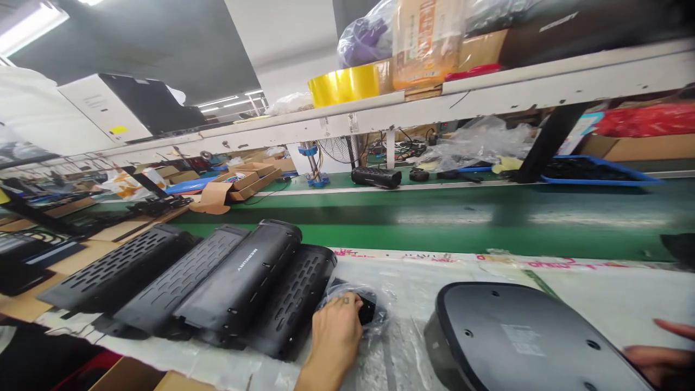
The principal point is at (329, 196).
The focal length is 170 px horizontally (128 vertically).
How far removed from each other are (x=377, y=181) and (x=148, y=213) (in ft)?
4.20

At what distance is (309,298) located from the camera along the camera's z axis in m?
0.32

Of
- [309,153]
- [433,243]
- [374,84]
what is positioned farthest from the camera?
[433,243]

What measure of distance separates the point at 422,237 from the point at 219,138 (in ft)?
3.99

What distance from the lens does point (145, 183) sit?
3.807 ft

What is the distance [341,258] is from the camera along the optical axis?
0.47 metres

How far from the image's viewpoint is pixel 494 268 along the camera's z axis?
0.38m

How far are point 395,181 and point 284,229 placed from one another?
1.959 ft

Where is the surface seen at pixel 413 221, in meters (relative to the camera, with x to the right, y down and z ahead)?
(0.289, 0.113, 0.587)

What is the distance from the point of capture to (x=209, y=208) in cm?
93.2

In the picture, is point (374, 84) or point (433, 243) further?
point (433, 243)

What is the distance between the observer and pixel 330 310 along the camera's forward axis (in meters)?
0.27

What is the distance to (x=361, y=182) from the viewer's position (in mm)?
854

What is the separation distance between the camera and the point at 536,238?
1.04 meters

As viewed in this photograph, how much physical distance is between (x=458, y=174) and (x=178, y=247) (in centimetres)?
111.9

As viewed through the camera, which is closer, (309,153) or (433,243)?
(309,153)

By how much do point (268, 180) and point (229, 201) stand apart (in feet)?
0.93

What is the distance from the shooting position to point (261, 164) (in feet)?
4.18

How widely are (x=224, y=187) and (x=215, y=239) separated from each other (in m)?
0.69

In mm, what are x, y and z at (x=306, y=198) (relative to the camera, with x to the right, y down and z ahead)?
(-131, 14, 983)

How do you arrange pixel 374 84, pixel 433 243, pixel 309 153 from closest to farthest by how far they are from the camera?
pixel 374 84 < pixel 309 153 < pixel 433 243

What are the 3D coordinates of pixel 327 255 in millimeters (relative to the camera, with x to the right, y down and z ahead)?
(-5, 181, 398)
